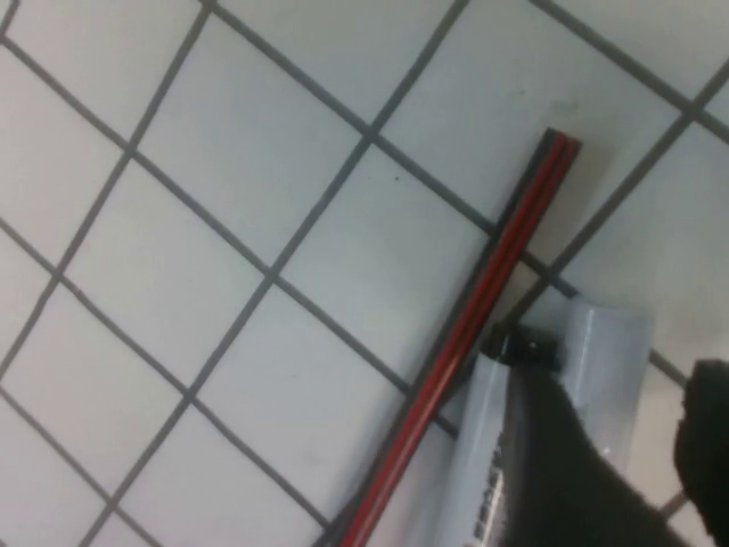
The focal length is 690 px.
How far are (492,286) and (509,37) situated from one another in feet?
0.17

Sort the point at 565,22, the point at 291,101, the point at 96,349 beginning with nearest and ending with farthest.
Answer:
the point at 565,22 < the point at 291,101 < the point at 96,349

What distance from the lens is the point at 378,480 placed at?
0.516 feet

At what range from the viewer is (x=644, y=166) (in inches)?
5.41

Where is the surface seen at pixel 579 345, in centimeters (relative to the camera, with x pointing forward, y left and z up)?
(13.7, -4.4, -1.3)

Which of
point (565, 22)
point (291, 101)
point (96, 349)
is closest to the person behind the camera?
point (565, 22)

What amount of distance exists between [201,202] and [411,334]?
0.202ft

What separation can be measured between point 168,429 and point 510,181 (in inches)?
4.21

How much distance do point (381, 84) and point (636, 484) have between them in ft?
0.33

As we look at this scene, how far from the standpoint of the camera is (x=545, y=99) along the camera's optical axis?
0.466 feet

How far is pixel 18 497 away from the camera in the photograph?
0.20 m

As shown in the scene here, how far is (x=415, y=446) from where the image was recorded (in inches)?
6.06

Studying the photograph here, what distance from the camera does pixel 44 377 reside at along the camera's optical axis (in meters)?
0.19

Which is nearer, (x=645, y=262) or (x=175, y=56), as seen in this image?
(x=645, y=262)

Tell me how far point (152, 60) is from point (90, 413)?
0.10m

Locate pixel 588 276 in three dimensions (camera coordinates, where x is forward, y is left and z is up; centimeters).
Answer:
(14.4, -4.8, 0.1)

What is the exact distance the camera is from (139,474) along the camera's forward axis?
0.18 metres

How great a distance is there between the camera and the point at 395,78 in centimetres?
15.2

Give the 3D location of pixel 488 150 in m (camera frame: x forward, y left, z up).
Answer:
(0.147, -0.028, 0.028)

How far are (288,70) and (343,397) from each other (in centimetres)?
7.8

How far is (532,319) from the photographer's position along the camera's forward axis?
0.15 meters

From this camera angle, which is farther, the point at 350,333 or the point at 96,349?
the point at 96,349

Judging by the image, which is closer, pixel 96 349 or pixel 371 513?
pixel 371 513
